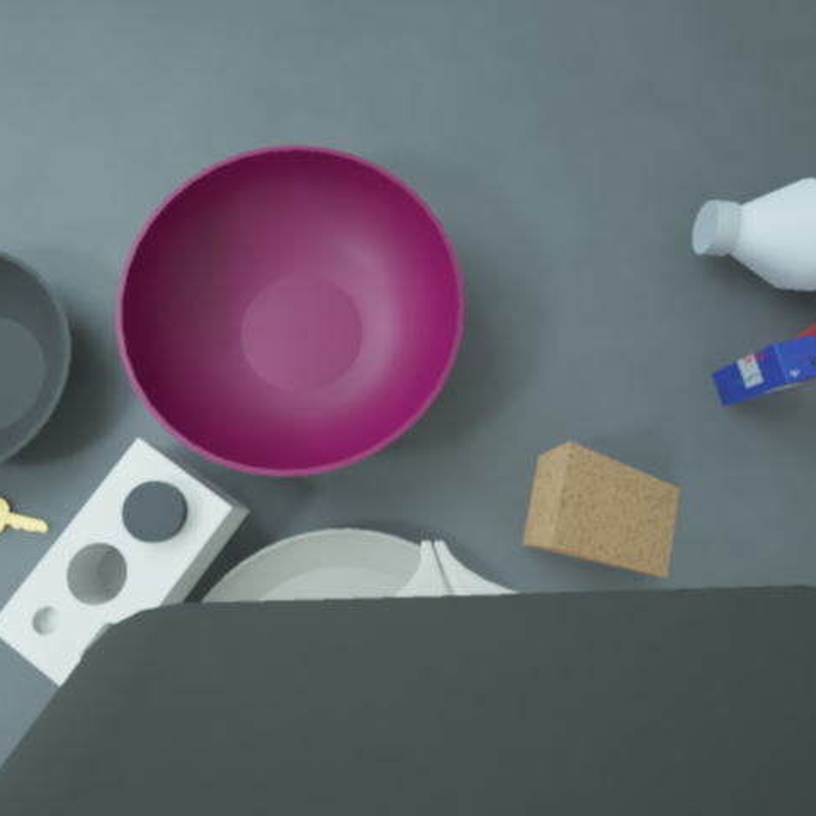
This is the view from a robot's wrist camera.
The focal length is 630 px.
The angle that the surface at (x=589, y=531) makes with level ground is 37°.
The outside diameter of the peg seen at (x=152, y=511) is 1.2 inches.
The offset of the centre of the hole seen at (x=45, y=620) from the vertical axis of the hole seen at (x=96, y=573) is 1.3 inches.
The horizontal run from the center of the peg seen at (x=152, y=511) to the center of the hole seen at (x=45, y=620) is 3.0 inches.
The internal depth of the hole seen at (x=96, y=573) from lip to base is 1.5 inches.
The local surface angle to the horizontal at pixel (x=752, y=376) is 90°.
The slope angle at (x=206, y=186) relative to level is 78°.
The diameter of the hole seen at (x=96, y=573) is 1.2 inches.
